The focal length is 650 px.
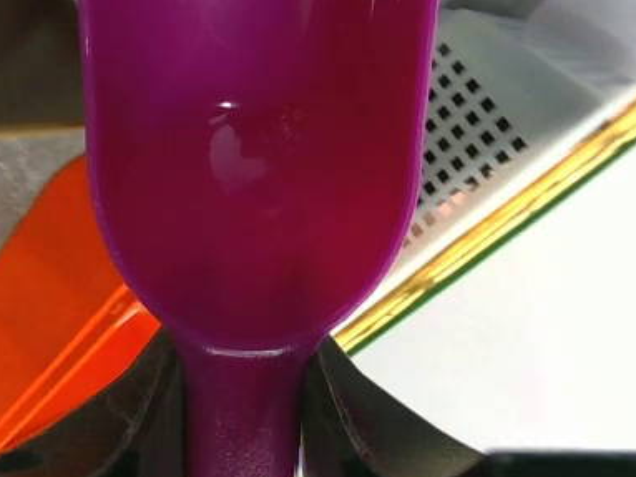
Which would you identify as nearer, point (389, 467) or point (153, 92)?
point (389, 467)

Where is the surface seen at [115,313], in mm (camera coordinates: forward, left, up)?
(239, 77, -28)

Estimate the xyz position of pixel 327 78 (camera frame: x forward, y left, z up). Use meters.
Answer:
(0.099, -0.001, 0.024)

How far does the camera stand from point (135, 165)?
9.8cm

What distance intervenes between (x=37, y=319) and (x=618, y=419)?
0.551m

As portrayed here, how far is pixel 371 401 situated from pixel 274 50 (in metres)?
0.053

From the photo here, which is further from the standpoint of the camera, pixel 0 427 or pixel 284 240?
pixel 0 427

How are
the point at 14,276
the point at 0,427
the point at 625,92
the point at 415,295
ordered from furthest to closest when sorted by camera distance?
the point at 415,295 → the point at 625,92 → the point at 0,427 → the point at 14,276

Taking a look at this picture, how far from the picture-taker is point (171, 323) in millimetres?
105

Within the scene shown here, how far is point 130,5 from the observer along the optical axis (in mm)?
91

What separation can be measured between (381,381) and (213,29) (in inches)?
28.49

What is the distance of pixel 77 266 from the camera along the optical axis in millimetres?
242

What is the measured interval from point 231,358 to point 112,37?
5.4 centimetres

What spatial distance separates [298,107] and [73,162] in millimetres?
165

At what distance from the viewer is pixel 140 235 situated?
0.101m

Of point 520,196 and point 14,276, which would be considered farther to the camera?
point 520,196

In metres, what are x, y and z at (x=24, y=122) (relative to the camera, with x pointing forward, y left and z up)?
(0.130, 0.061, 0.024)

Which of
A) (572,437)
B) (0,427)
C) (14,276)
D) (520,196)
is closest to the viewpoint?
(14,276)

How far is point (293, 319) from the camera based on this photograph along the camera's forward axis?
0.108 m

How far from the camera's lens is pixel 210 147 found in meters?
0.099

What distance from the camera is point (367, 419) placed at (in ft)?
0.288

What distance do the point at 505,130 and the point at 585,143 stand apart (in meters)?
0.069

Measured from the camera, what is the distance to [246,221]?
0.103 metres
